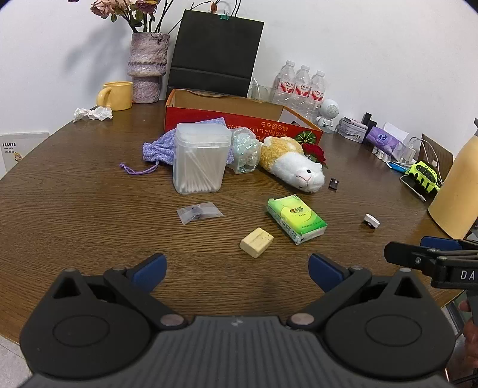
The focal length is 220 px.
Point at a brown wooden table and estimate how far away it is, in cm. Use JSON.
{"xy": [75, 209], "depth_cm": 21.1}
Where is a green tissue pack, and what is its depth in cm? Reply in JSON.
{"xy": [296, 219], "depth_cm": 24.9}
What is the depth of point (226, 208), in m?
0.273
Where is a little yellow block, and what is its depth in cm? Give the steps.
Location: (256, 242)
Opposite edges: (248, 234), (265, 250)
Size in the image = sqrt((265 - 248)^2 + (250 - 234)^2) = 23 px
Real size ≈ 2.3 cm
Distance from the camera = focal length * real size / size in the image = 220 * 2.3 / 23 = 22.0 cm
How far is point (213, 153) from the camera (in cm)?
25.7
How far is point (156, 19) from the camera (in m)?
0.540
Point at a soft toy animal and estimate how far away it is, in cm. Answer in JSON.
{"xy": [294, 164], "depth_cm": 32.6}
